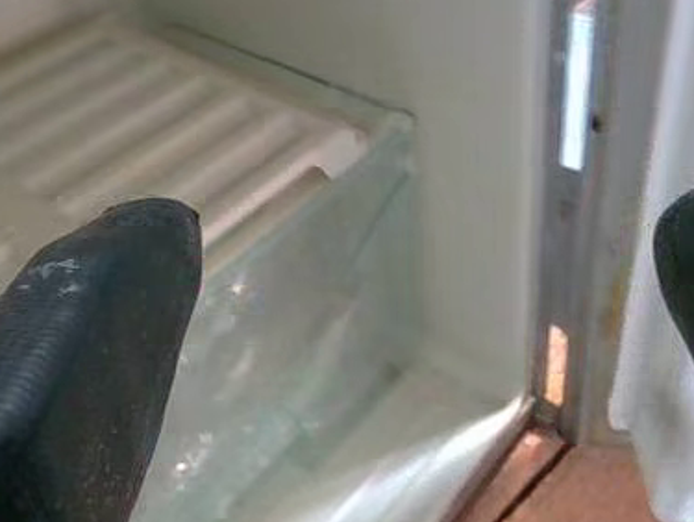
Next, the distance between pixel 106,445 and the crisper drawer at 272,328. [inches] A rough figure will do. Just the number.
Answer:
14
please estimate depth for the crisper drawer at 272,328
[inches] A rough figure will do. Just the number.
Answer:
16
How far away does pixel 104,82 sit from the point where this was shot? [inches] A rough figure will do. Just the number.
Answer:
19
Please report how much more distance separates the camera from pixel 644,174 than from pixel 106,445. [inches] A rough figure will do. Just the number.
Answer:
11
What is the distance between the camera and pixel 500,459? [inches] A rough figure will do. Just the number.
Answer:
23
